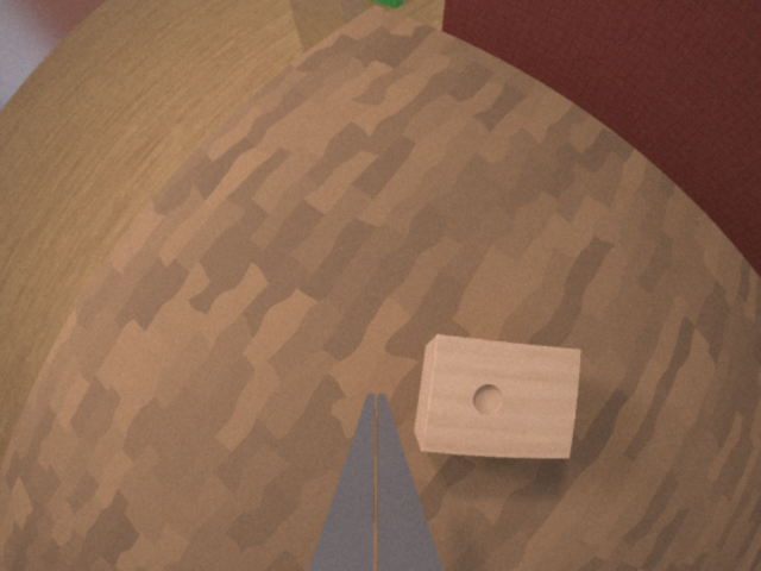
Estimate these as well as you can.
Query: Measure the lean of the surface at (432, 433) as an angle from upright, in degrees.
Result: 89
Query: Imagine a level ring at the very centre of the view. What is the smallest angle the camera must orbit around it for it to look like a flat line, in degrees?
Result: 75
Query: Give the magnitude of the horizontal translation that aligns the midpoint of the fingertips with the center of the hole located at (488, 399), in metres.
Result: 0.06
